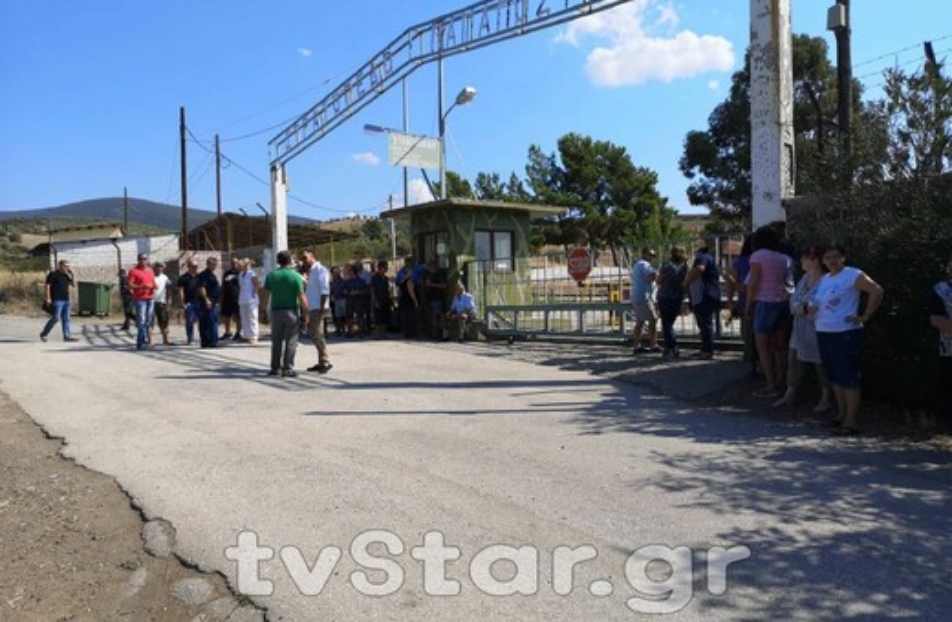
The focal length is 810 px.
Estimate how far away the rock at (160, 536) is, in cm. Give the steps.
Edge pixels: (158, 518), (158, 557)
Actual span ≈ 22.4 cm
Span in the image = 557 - 518 = 39 px
Distance = focal length · actual span / span in the image = 810 · 22.4 / 39 = 465.2 cm
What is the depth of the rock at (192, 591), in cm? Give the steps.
Edge pixels: (170, 589), (214, 589)
Actual span ≈ 21.3 cm
Span in the image = 214 - 170 = 44 px
Distance = focal length · actual span / span in the image = 810 · 21.3 / 44 = 392.1 cm
